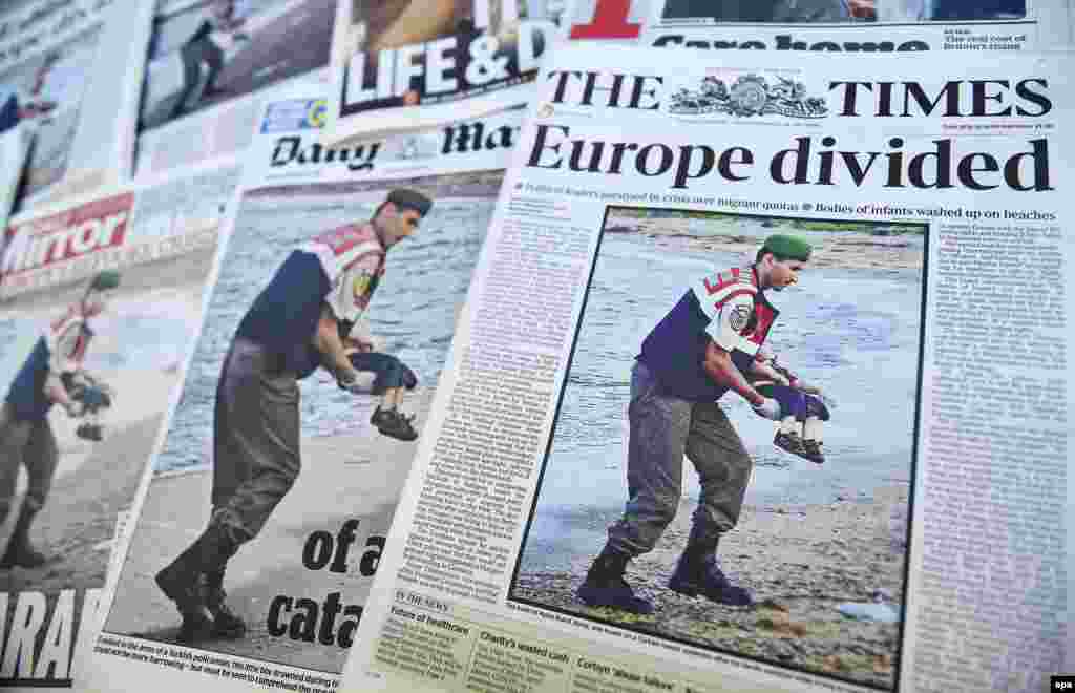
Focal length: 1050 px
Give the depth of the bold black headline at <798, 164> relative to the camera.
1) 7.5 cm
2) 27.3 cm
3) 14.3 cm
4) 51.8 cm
4

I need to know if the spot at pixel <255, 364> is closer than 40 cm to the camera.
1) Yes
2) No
2

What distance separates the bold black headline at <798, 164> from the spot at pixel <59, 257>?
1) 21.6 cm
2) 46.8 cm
2

